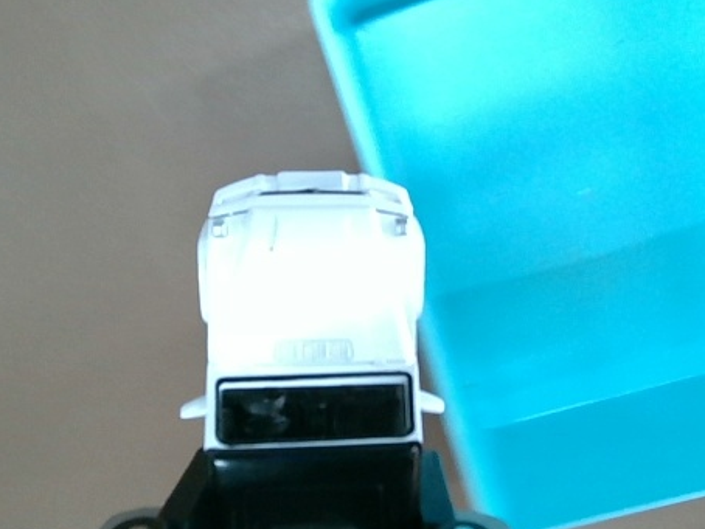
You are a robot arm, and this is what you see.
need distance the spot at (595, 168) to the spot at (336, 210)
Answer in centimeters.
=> 28.6 centimetres
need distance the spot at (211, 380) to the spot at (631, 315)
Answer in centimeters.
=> 35.0 centimetres
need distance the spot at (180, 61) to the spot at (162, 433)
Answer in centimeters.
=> 26.9 centimetres
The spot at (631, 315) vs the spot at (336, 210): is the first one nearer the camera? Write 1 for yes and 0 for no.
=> 0
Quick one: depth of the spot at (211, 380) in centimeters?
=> 12.8 centimetres
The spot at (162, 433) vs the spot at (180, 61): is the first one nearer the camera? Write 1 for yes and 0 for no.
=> 0
